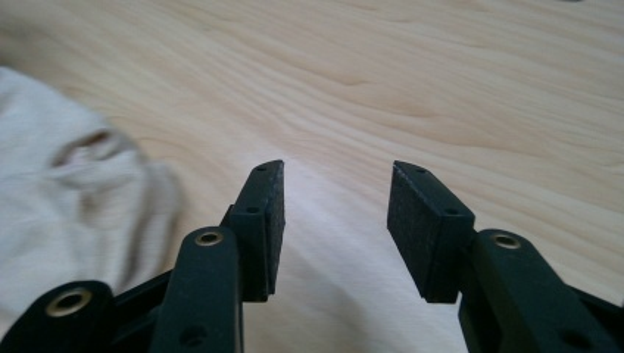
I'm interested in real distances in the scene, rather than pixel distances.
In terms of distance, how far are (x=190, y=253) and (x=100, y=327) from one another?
0.062 ft

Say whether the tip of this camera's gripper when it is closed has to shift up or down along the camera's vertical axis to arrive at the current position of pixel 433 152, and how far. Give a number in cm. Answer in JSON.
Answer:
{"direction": "up", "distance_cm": 2.3}

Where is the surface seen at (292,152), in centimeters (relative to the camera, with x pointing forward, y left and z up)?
(17.8, 1.0, 1.4)

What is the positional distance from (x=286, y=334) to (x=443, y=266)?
7.4 cm

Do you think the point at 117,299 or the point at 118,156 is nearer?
the point at 117,299

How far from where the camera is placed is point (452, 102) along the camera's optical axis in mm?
208

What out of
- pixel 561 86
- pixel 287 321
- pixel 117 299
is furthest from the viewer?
pixel 561 86

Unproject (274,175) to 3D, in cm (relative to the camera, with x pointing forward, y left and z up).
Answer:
(9.5, 1.1, 0.0)

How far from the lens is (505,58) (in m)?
0.241

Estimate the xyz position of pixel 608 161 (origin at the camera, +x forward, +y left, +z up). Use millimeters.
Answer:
(181, -170, 9)

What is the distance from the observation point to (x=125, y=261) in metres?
0.128

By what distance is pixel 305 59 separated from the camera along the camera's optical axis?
0.758ft

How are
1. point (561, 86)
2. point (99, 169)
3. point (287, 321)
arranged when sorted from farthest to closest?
1. point (561, 86)
2. point (99, 169)
3. point (287, 321)

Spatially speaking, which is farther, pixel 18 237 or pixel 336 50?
pixel 336 50

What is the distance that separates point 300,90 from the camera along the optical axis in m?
0.210

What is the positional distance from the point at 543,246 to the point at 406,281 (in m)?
0.070

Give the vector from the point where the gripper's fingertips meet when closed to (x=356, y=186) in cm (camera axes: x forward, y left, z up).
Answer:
(5.3, -1.5, 0.4)

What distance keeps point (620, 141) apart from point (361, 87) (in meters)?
0.159

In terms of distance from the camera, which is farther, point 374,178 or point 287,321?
point 374,178

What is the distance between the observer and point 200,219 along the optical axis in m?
0.151

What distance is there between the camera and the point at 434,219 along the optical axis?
0.247ft

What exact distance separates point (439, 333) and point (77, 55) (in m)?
0.283

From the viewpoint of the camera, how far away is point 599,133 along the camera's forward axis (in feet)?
0.639

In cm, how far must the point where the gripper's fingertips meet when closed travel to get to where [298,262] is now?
4.3

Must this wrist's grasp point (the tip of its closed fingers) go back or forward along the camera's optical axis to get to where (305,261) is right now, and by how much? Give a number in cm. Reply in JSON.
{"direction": "forward", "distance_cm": 2.8}

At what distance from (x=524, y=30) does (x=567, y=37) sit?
3.3 cm

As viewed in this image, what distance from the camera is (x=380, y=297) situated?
132mm
